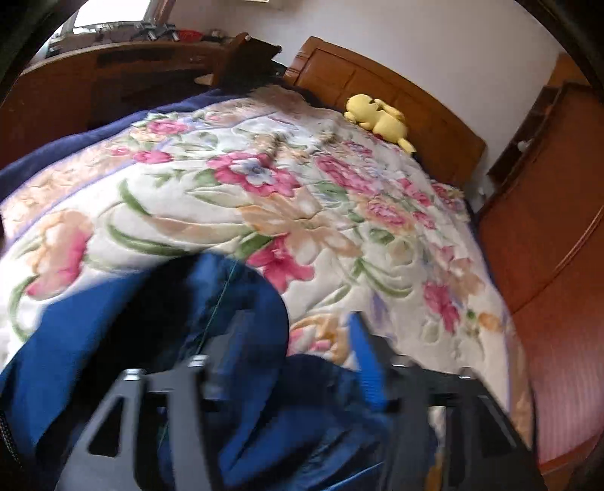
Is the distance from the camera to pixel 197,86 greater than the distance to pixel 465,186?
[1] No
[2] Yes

1

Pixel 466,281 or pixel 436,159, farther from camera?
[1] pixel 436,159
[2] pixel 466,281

1

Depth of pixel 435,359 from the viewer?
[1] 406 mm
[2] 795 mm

1

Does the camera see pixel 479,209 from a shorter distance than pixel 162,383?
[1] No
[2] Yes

1

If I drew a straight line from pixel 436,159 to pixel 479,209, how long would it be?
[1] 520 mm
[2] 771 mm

1

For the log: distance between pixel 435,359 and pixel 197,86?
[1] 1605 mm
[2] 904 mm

1

